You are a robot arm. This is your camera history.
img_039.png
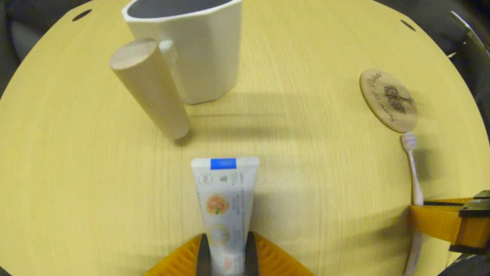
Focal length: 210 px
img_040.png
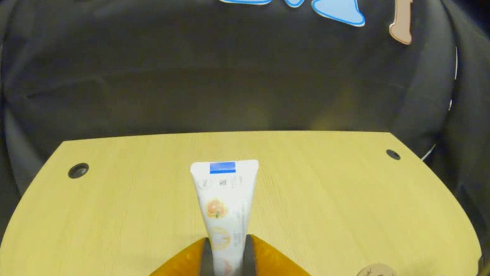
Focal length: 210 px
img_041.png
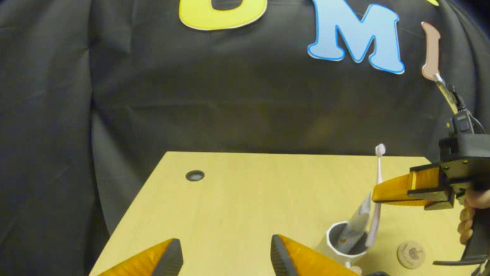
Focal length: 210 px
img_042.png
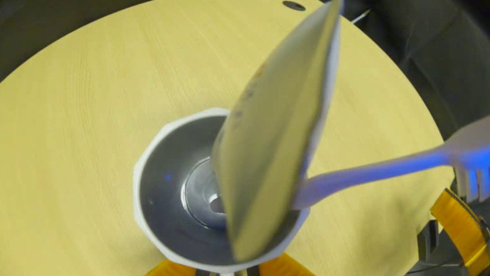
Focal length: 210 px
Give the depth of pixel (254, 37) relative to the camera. About 23.0 cm
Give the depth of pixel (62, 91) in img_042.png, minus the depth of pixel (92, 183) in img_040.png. -17.0 cm
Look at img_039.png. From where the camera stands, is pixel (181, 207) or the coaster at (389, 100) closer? Pixel (181, 207)
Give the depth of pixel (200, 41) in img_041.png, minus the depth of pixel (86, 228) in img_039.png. 47.7 cm
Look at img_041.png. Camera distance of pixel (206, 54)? About 63.5 cm
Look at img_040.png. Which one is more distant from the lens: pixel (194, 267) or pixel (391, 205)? Pixel (391, 205)
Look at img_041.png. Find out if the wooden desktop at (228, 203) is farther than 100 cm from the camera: No
